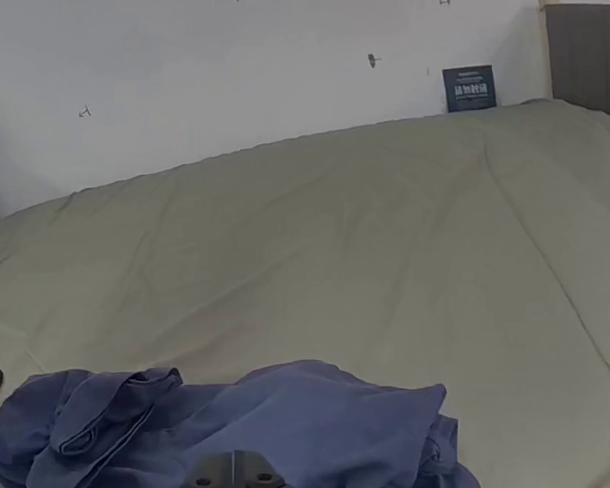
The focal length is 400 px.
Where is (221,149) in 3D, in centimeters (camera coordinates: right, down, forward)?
(-27.6, -32.1, 132.8)

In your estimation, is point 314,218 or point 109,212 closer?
point 314,218

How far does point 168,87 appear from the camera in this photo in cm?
122.7

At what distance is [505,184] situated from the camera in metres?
0.636

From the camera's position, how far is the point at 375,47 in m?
1.177

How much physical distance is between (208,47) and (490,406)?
1.237 m

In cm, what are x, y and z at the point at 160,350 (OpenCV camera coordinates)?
(-16.3, 12.1, 42.8)

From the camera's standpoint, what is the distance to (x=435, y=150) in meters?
0.839

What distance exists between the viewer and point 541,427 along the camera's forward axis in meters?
0.274

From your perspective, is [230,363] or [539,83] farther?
[539,83]

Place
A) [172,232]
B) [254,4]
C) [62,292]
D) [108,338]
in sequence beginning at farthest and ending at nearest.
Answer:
[254,4], [172,232], [62,292], [108,338]

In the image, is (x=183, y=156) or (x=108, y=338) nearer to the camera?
(x=108, y=338)

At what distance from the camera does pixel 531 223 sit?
52.6 cm

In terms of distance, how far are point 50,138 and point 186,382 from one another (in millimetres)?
1345

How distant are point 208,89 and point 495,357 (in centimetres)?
117.8

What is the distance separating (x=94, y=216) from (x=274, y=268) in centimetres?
65.0

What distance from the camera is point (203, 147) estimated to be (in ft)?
4.339

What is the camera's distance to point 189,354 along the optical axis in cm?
41.4

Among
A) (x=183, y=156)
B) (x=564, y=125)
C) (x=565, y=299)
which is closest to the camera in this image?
(x=565, y=299)

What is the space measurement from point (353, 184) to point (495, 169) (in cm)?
26.6

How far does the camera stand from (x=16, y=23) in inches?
42.12

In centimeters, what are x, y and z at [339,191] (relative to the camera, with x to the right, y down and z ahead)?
(6.3, -9.3, 72.8)

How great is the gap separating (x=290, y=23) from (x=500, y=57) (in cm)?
68.0
